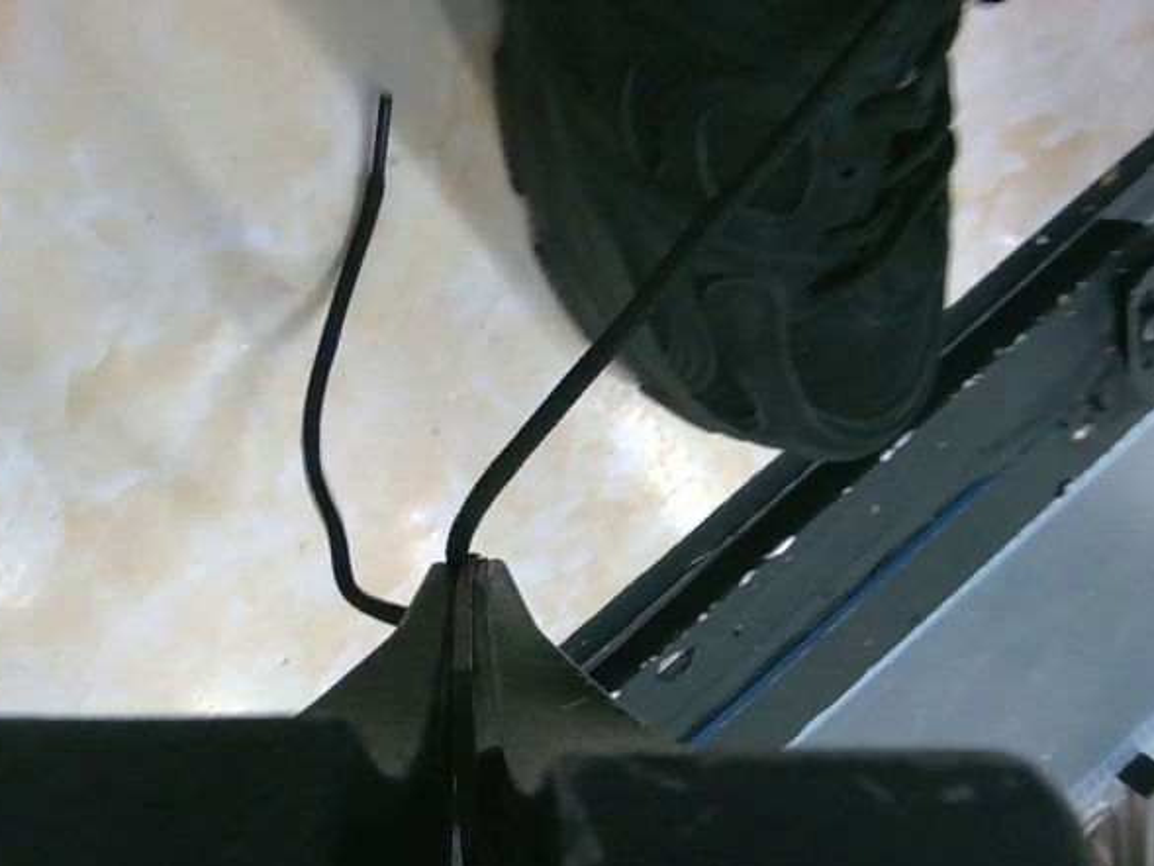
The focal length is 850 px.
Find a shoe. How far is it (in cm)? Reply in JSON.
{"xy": [649, 87], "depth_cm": 14.2}
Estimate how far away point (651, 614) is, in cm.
32.7
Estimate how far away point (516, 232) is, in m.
0.225
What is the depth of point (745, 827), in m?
0.031
